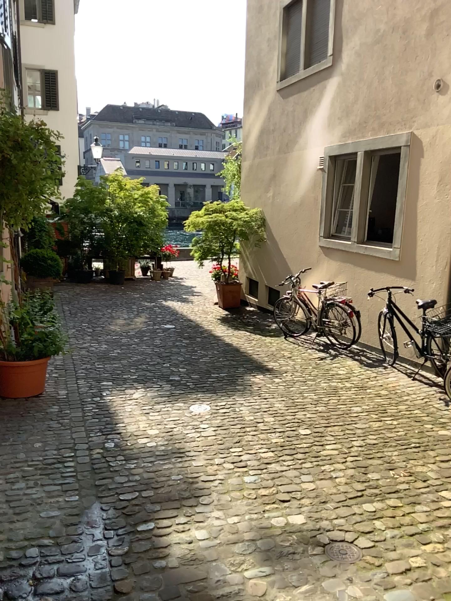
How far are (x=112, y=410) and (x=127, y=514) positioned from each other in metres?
1.61

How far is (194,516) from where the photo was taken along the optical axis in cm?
281

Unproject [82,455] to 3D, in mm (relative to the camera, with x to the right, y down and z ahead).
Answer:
(-1012, 1100, 3512)

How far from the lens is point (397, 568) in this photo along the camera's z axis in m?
2.40

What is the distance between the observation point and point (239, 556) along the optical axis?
8.16 feet

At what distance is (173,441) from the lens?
3.80 m

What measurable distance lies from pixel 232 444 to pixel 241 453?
0.17 meters

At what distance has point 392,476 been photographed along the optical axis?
331 centimetres

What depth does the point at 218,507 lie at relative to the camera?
2912mm

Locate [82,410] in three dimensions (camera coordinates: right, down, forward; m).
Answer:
(-1.25, 0.97, 4.33)

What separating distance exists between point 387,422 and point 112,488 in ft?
7.76

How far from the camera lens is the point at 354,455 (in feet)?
11.8

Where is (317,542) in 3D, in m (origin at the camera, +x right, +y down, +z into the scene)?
(0.47, 1.27, 2.61)

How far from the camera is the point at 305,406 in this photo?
4.60 m

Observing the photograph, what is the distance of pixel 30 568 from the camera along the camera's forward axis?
235 centimetres
